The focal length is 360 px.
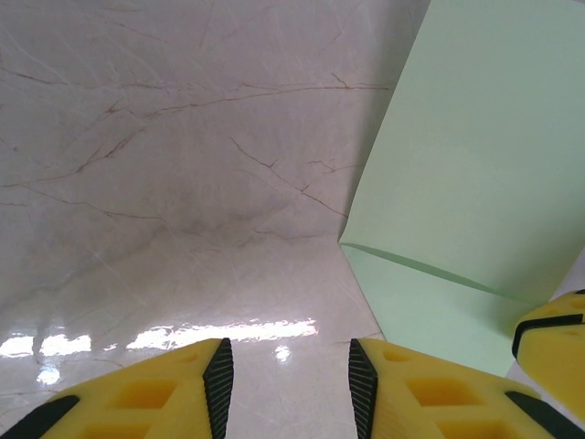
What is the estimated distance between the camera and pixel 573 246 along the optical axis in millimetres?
151

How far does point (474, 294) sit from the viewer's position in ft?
0.513

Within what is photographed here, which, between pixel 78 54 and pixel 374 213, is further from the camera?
pixel 374 213

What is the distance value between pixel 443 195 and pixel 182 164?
4.02 inches

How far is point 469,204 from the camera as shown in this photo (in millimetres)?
146

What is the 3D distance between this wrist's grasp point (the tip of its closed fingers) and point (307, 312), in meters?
0.045

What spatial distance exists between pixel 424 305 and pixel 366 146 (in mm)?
75

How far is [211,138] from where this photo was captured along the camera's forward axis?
11.1 centimetres

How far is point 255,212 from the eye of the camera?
0.121m

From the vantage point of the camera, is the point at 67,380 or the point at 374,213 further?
the point at 374,213

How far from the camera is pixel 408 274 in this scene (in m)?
0.151

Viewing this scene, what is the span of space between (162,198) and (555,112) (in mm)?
150

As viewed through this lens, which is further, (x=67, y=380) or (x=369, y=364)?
(x=67, y=380)

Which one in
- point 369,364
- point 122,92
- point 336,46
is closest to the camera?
point 369,364

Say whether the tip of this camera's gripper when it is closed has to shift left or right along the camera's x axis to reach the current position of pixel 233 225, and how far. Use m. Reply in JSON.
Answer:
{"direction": "left", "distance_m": 0.019}

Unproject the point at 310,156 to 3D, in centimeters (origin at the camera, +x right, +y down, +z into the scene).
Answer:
(0.8, -2.2, 12.5)

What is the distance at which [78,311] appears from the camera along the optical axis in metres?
0.105

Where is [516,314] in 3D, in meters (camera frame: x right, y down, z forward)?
(0.102, 0.042, 0.158)

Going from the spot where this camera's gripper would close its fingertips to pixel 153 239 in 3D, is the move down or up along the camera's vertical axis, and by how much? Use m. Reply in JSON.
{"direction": "up", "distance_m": 0.030}

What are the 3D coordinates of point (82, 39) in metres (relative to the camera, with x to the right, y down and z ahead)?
(-0.054, -0.048, 0.093)

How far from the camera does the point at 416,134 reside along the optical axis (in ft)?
0.452

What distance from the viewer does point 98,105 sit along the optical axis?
98 millimetres

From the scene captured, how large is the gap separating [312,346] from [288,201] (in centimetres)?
5.9

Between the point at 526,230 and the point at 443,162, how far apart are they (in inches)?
1.87

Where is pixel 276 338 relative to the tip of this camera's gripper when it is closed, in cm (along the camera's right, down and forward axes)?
(-0.5, 0.9, 4.1)

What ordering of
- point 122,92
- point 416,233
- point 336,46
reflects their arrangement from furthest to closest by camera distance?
point 416,233 > point 336,46 > point 122,92

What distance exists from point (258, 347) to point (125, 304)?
49 millimetres
